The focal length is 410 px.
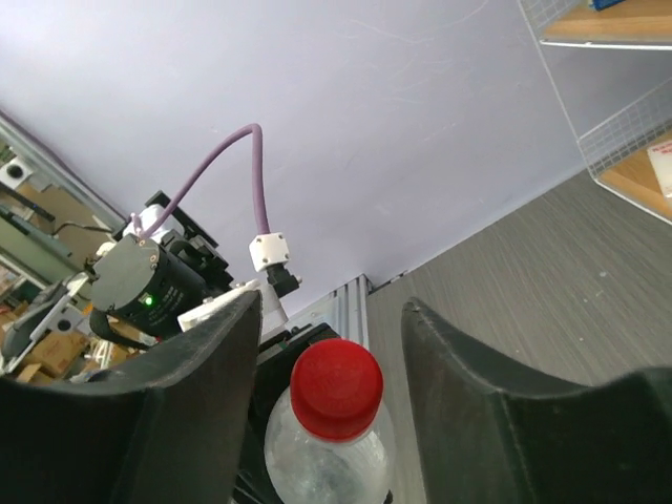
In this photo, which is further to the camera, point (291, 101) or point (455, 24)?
point (291, 101)

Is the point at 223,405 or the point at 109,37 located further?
the point at 109,37

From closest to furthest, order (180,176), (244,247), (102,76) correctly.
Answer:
(102,76) → (180,176) → (244,247)

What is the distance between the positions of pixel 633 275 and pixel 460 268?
253 millimetres

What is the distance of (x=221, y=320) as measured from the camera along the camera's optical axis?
0.111m

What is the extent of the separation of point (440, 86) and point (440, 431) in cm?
66.4

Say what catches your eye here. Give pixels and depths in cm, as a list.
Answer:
- smooth round red cap (336,382): 12.9 cm

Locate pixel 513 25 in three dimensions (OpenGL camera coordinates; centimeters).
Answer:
(26.5, 33.9, -61.1)

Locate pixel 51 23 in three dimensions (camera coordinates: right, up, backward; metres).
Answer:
(-0.447, 0.357, -0.637)

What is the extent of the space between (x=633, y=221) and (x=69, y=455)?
64.0 centimetres

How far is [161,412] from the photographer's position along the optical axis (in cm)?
6.6

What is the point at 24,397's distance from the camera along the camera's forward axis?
0.137 feet

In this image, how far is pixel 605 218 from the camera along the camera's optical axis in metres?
0.562

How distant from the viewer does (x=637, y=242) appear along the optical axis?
1.654 feet

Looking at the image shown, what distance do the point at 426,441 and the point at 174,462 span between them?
6.3 cm

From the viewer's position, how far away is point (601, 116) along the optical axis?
26.04 inches

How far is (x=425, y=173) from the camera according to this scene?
744 millimetres

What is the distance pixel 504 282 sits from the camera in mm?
602
